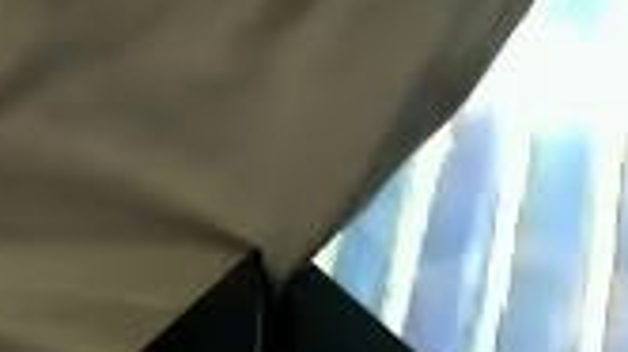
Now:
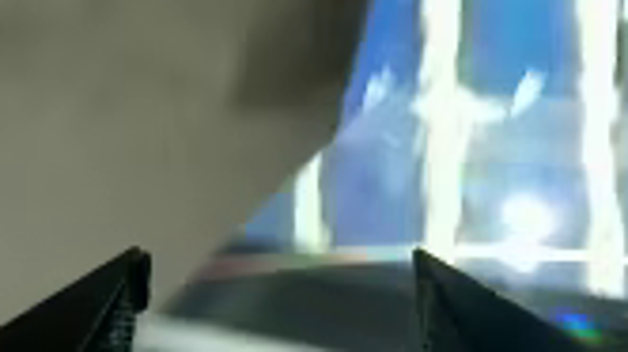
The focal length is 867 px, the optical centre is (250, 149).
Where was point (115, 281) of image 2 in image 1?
on the gripper
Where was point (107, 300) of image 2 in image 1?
on the gripper
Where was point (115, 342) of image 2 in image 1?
on the gripper
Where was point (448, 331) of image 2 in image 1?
on the gripper
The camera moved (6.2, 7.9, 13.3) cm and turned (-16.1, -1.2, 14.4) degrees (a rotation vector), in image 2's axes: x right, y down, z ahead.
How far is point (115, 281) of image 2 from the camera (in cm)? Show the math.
Same point in image 1: it moves with the camera, so can't triangulate
Depth ≈ 14.8 cm
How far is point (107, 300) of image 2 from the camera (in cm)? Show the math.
Same point in image 1: it moves with the camera, so can't triangulate
Depth ≈ 14.1 cm
